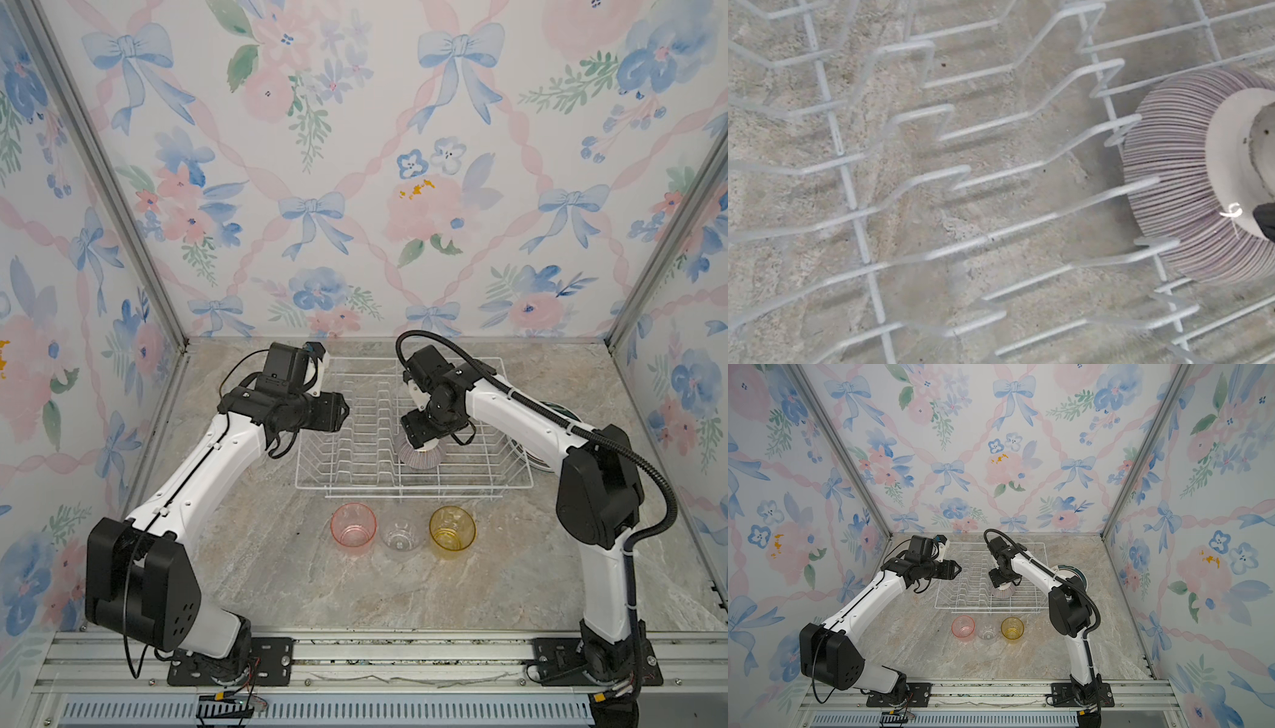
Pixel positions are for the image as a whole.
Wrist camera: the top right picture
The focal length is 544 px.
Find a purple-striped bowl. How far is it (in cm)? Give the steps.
Pixel: (1192, 167)
Opposite edges: (1168, 261), (1274, 83)
Span in pixels = sqrt((1274 - 1168)^2 + (261 - 83)^2) = 207 px
Physical span ≈ 9.9 cm
Depth = focal length * physical span / span in pixels = 544 * 9.9 / 207 = 26.0 cm
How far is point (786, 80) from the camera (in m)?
0.288
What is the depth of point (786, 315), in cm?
26.4
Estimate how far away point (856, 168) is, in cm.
28.6
